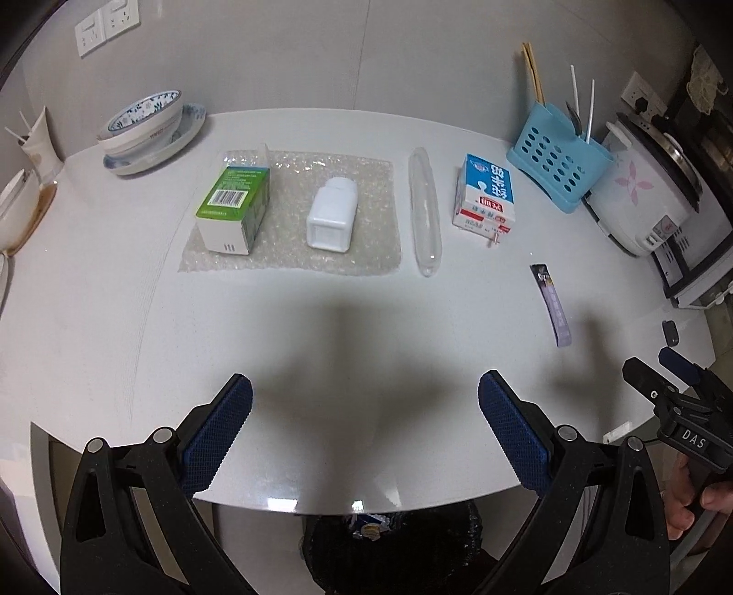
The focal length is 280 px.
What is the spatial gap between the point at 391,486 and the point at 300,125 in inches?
18.91

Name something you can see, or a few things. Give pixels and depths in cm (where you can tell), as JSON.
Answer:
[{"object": "white bottle", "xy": [331, 212], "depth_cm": 23.4}, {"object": "black-lined trash bin", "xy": [390, 549]}, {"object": "green box", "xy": [233, 206], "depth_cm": 21.4}, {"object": "blue milk carton", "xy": [485, 195], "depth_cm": 28.7}, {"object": "clear plastic tube", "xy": [423, 208]}, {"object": "purple sachet", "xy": [552, 304], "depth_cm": 27.6}]

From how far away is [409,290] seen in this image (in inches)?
10.34

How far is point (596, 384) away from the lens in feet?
0.79

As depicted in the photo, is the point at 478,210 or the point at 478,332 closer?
the point at 478,332

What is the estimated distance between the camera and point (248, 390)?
99mm

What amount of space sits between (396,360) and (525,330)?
147 mm

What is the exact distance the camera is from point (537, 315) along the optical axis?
0.892 feet

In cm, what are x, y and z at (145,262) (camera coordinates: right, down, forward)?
(-23.9, -4.2, 23.8)

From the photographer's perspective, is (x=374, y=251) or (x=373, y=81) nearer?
(x=374, y=251)

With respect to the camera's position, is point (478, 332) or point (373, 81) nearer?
point (478, 332)

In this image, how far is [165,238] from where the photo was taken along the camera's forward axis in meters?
0.26

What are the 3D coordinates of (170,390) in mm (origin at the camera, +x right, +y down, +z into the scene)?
(-165, 76, 189)

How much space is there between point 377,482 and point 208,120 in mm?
581

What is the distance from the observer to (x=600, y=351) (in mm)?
263

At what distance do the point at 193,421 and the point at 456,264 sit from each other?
0.894ft

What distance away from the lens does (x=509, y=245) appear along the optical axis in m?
0.31

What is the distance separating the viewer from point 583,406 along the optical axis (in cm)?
22.8
